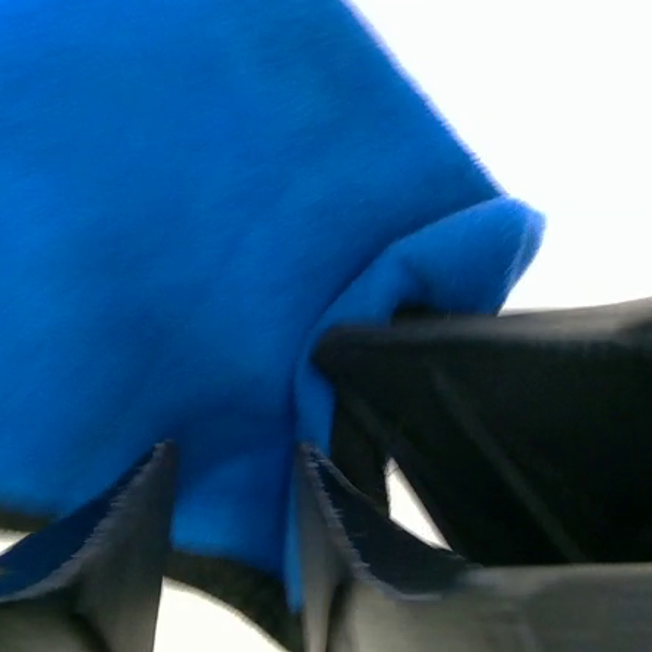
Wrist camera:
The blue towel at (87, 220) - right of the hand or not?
no

